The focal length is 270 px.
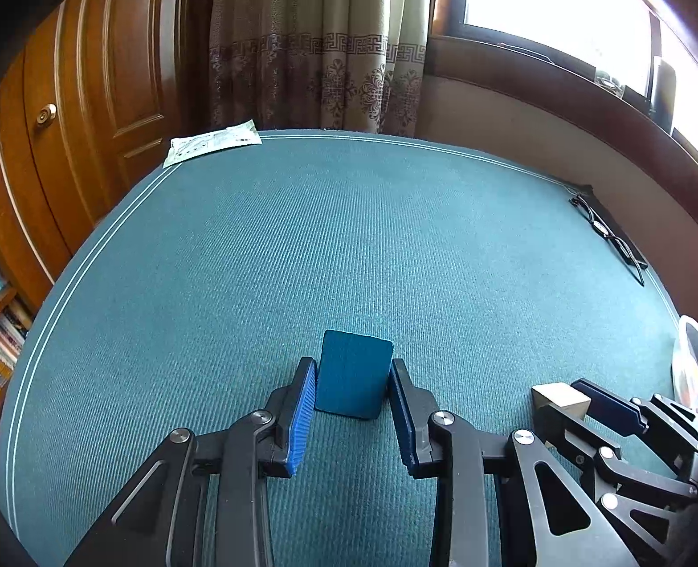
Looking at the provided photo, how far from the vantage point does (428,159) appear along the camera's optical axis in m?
0.323

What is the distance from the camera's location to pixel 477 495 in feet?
0.141

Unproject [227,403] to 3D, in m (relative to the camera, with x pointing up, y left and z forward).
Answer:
(-0.056, 0.058, 0.111)

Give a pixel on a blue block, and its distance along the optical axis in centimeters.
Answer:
(353,373), 11.0 centimeters

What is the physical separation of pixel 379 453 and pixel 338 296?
90 millimetres

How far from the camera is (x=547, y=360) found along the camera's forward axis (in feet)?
0.442

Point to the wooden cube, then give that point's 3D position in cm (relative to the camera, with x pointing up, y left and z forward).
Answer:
[559, 395], at (-5.8, -11.2, 10.4)

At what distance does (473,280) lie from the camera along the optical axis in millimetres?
177

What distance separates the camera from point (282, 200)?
229mm

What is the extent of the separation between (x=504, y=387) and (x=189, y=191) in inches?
12.47

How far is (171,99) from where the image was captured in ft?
1.926

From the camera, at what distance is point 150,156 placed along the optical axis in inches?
25.25

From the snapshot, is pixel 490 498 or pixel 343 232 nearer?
pixel 490 498

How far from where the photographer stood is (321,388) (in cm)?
11.1

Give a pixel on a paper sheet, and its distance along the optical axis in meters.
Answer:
(214, 142), 0.327 meters

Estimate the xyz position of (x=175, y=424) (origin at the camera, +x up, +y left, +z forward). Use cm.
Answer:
(-6.7, 8.4, 9.9)

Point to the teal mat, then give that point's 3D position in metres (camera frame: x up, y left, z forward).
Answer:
[349,241], at (0.030, -0.001, 0.196)

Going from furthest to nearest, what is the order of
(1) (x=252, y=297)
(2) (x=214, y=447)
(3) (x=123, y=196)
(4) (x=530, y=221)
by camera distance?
(3) (x=123, y=196) > (4) (x=530, y=221) > (1) (x=252, y=297) > (2) (x=214, y=447)

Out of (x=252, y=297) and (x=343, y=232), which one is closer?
(x=252, y=297)

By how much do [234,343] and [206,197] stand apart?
171mm

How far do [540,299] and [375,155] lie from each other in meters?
0.248
